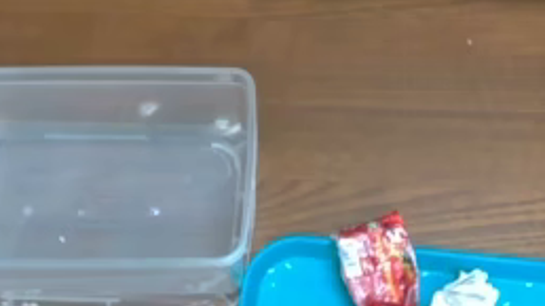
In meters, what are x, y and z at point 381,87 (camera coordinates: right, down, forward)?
(0.117, -0.070, 0.725)

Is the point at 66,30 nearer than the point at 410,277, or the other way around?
the point at 410,277

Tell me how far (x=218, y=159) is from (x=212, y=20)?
0.629ft

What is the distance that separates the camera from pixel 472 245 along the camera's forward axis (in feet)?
2.060

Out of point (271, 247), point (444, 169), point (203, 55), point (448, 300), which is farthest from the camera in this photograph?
point (203, 55)

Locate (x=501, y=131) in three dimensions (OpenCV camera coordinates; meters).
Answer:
(0.235, -0.022, 0.688)

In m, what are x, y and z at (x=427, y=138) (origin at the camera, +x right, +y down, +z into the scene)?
(0.158, -0.015, 0.690)

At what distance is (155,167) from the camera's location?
2.233 feet

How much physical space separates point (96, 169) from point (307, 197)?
0.679 feet

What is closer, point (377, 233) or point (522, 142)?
point (377, 233)

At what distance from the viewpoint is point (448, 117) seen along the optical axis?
70.1 centimetres

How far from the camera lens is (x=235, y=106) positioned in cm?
64.0

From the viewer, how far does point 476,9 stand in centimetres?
77.5

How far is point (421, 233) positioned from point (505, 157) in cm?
12.3

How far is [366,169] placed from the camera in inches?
26.57

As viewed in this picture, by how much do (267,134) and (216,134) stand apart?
2.13 inches

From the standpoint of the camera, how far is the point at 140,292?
0.583 m

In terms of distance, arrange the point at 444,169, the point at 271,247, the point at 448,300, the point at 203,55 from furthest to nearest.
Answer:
the point at 203,55
the point at 444,169
the point at 271,247
the point at 448,300

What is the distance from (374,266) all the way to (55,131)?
341mm

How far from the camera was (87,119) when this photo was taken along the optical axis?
0.678 meters

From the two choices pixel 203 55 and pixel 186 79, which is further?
pixel 203 55

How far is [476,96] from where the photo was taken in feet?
2.341

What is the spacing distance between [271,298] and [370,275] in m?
0.089
